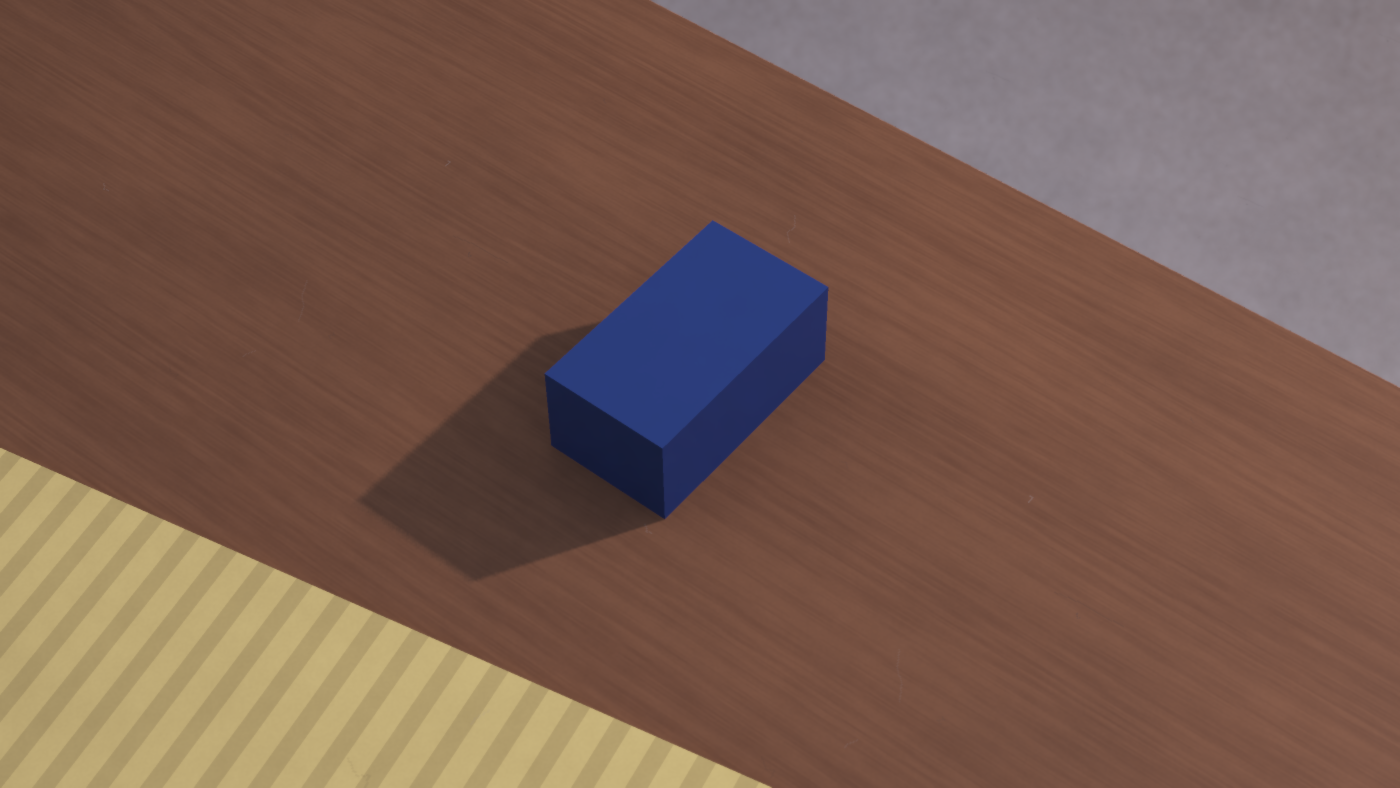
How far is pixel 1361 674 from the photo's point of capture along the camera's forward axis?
1.597ft

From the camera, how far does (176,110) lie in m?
0.60

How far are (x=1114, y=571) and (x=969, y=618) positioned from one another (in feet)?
0.11

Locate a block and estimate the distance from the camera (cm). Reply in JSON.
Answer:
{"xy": [687, 367], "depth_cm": 50.8}

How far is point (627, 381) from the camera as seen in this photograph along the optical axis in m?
0.51

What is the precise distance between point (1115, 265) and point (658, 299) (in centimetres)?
11.6

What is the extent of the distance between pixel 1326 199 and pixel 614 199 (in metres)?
1.10

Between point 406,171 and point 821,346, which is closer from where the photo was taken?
point 821,346

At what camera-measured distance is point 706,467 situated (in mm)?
518

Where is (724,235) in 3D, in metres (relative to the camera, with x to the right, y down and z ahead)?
(0.006, -0.036, 0.533)

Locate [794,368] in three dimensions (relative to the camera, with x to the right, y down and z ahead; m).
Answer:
(0.021, -0.006, 0.530)

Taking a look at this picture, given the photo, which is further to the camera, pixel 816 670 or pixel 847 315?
pixel 847 315

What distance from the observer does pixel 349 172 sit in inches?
22.92

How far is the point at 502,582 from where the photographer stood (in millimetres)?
503

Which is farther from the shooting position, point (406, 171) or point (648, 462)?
point (406, 171)

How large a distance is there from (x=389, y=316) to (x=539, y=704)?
11.5 centimetres

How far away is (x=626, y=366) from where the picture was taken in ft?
1.67

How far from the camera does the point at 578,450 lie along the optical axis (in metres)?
0.52
